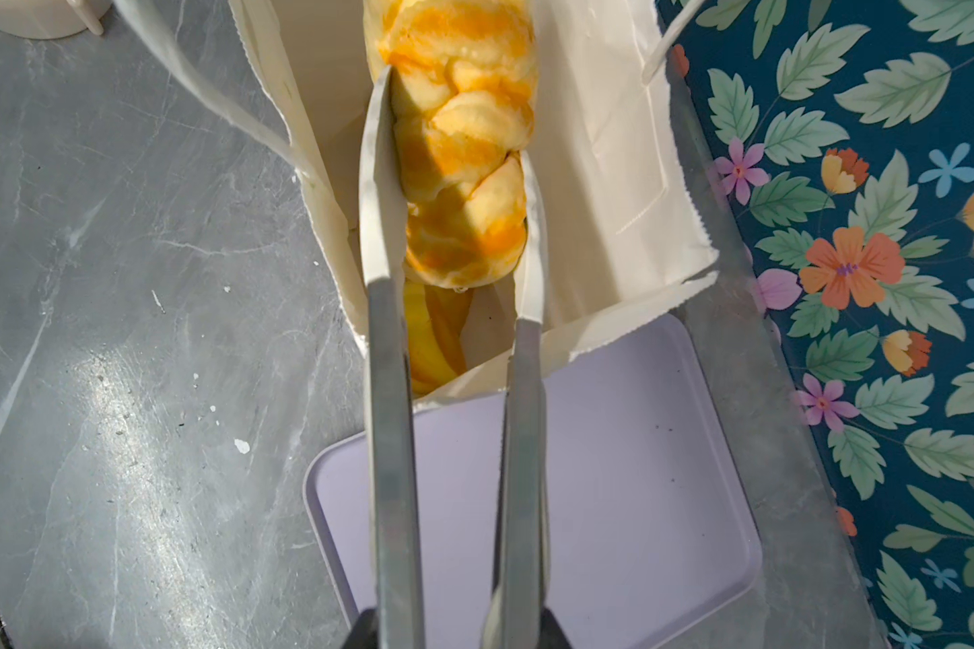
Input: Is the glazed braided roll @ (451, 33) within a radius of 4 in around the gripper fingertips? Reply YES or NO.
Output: NO
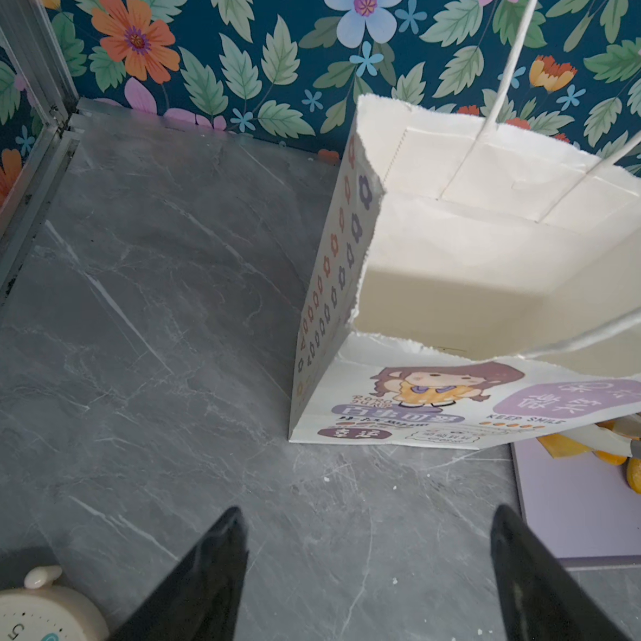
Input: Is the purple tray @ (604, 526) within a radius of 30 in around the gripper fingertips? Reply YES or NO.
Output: YES
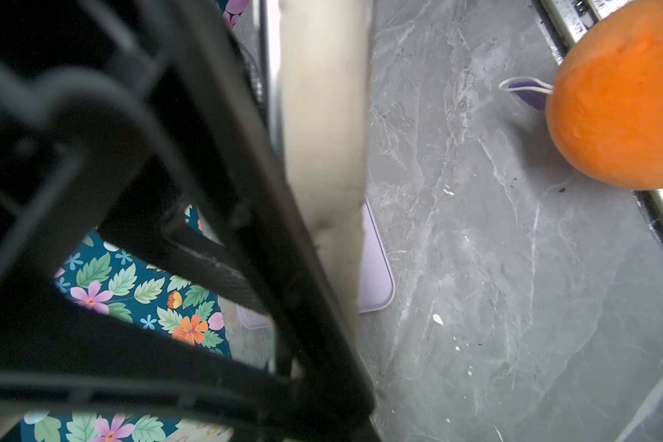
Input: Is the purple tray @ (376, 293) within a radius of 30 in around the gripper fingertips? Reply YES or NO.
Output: YES
